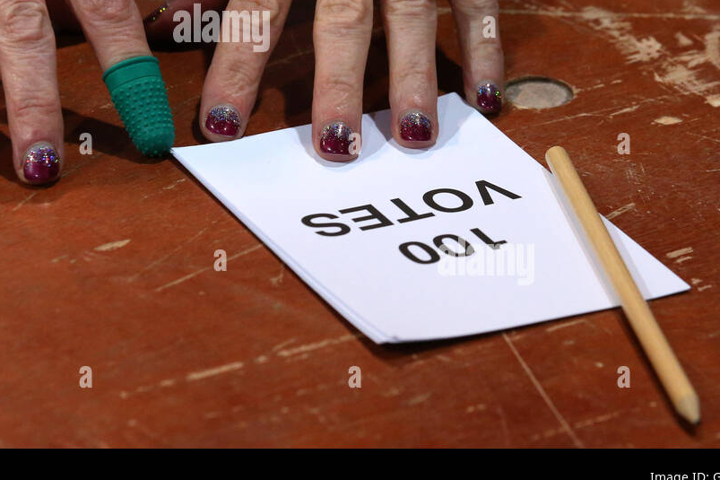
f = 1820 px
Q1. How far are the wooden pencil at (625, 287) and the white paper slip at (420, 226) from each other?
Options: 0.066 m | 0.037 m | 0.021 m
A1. 0.066 m

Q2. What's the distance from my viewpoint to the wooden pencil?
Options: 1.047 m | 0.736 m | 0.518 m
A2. 0.518 m

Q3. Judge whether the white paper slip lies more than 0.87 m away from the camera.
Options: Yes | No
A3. No

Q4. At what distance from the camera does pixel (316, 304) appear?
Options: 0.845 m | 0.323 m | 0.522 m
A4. 0.522 m

